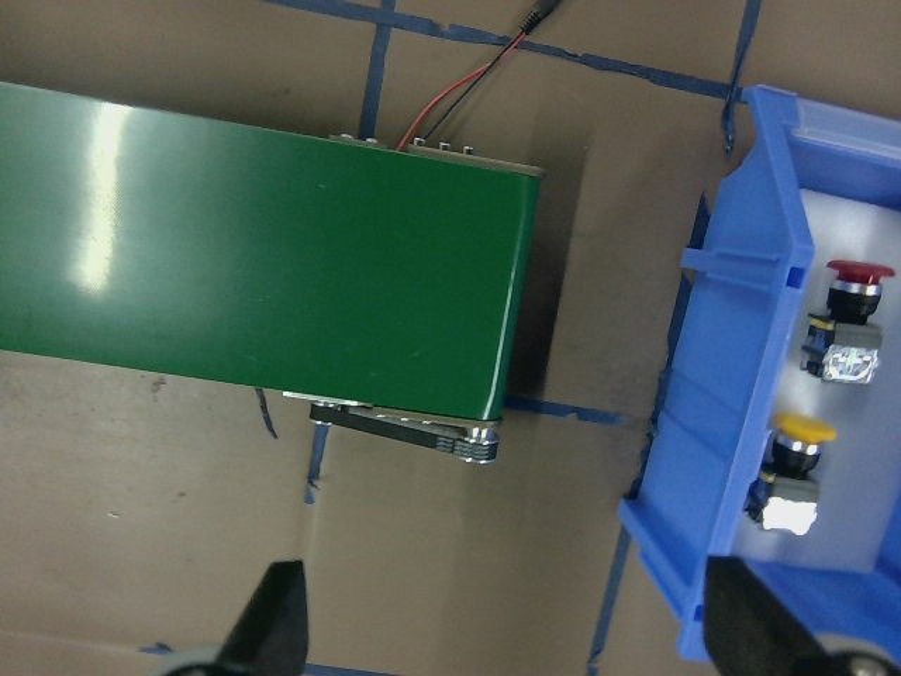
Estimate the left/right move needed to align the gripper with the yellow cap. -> right by 22.3 cm
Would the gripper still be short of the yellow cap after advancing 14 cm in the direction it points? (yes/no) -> yes
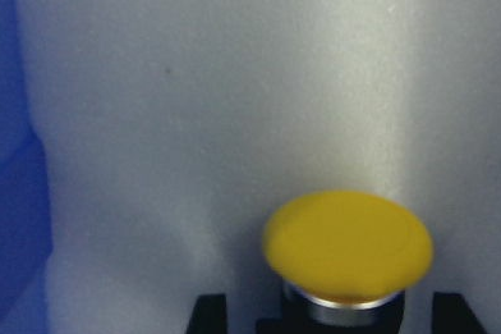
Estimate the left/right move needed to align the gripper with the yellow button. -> right by 0.3 cm
